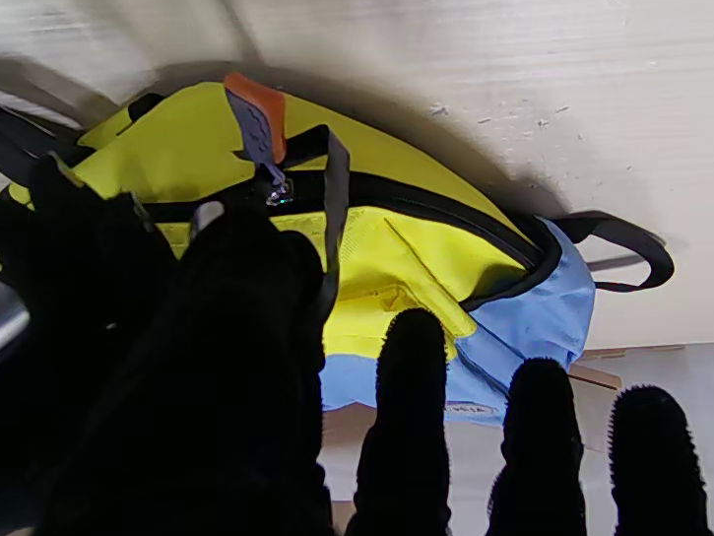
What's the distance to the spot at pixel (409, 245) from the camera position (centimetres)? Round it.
26 cm
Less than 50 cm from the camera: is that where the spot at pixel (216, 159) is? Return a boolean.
true
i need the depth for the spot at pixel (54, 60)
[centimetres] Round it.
22 cm
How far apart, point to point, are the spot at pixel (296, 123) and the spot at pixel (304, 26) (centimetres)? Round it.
4 cm
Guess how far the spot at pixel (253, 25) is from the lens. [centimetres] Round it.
20 cm
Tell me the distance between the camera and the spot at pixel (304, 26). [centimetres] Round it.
20 cm
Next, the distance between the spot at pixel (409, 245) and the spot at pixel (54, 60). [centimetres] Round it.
16 cm
